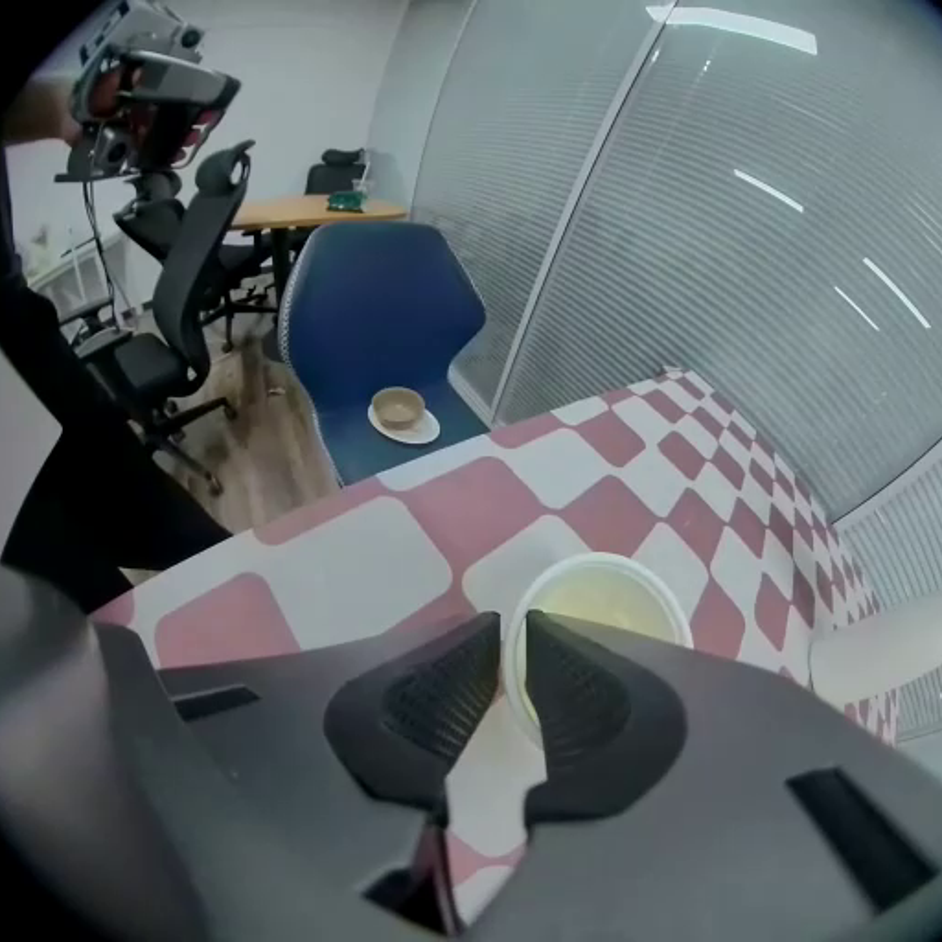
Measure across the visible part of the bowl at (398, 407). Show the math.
Physical size: about 12.5 cm
Edges: (374, 408), (424, 408)
Size in pixels = 424 - 374 = 50 px
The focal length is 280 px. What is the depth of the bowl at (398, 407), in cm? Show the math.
Distance from the camera = focal length * physical size / size in pixels = 280 * 12.5 / 50 = 70.0 cm
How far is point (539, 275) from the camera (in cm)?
87.0
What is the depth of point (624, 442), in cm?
31.5
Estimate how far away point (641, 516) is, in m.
0.255
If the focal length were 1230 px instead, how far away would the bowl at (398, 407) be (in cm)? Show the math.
Distance from the camera = focal length * physical size / size in pixels = 1230 * 12.5 / 50 = 307.5 cm
